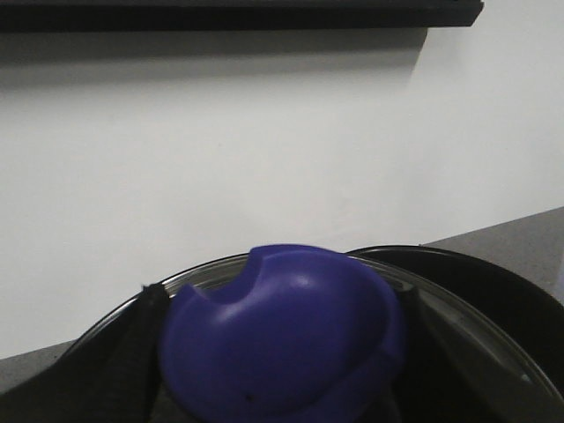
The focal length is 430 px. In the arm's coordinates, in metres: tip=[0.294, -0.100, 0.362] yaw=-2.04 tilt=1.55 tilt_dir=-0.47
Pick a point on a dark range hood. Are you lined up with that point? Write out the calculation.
Dark range hood: at (20, 15)
Going straight down, the gripper lands at: (281, 317)
Offset right in the image ≈ -0.171 m
Offset up in the image ≈ 0.227 m
Image right, in the arm's axes = (cos(yaw), sin(yaw)) = (cos(-2.04), sin(-2.04)) = (-0.452, -0.892)
Image up, in the arm's axes = (-sin(yaw), cos(yaw)) = (0.892, -0.452)
Move = offset right · image right + offset up · image up = -0.171 · (-0.452, -0.892) + 0.227 · (0.892, -0.452) = (0.280, 0.050) m
Target = tip + move = (0.294, -0.100) + (0.280, 0.050) = (0.574, -0.050) m
Distance to move = √(0.280² + 0.050²) = 0.284 m
Lined up (within 0.02 m)? 0.284 ≥ 0.02, so no
